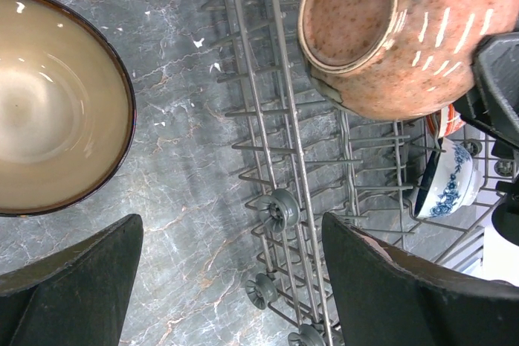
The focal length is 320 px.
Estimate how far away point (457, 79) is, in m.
0.174
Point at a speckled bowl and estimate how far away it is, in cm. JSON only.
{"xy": [388, 48], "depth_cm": 16.6}
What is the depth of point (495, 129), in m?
0.206
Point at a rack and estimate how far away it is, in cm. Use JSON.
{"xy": [333, 161], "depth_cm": 37.5}
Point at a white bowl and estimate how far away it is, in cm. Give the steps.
Position in the image: (451, 181)
Endpoints: (433, 217), (466, 150)
Apparent size = √((466 − 433)² + (217 − 150)²) = 75 px
Physical size ≈ 9.4 cm
Distance from the camera = focal length × physical size ÷ apparent size = 320 × 9.4 ÷ 75 = 40.1 cm
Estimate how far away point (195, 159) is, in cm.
28.2
